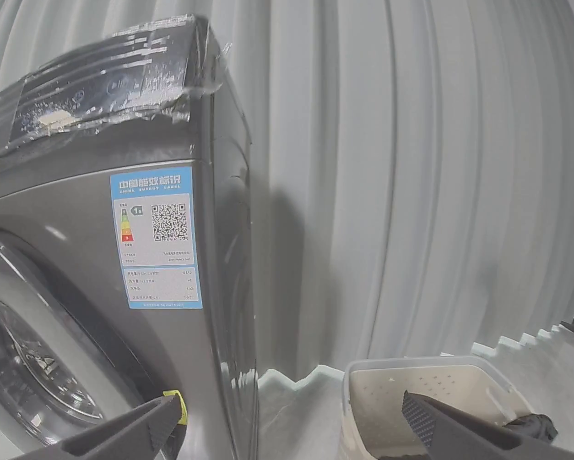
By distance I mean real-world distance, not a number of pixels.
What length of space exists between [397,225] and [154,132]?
31.49 inches

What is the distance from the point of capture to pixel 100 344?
16.4 centimetres

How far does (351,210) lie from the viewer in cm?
76.7

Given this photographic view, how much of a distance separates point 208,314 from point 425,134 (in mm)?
836

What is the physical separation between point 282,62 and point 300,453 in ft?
3.83

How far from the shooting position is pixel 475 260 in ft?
2.73

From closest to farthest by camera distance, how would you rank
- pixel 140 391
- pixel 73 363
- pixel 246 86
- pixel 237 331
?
pixel 73 363
pixel 140 391
pixel 237 331
pixel 246 86

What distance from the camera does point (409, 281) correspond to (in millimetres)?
776

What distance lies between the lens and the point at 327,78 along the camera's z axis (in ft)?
2.23

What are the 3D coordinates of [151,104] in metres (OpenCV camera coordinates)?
(-0.089, -0.088, 0.143)

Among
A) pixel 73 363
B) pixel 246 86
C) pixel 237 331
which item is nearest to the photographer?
pixel 73 363

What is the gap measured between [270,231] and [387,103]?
0.54 metres

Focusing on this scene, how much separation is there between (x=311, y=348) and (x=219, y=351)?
686 mm

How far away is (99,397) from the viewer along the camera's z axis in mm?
151

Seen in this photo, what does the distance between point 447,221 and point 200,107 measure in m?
0.91

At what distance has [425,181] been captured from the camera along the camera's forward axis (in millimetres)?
728

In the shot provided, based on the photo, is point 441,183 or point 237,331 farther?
point 441,183

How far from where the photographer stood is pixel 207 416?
0.643ft

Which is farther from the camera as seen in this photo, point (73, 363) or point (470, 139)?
point (470, 139)

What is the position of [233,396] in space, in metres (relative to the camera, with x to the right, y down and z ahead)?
(-0.061, 0.181, 0.219)

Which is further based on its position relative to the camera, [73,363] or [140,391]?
[140,391]

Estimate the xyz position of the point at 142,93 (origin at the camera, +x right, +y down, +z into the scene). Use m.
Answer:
(-0.098, -0.099, 0.143)

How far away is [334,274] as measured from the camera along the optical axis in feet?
2.67
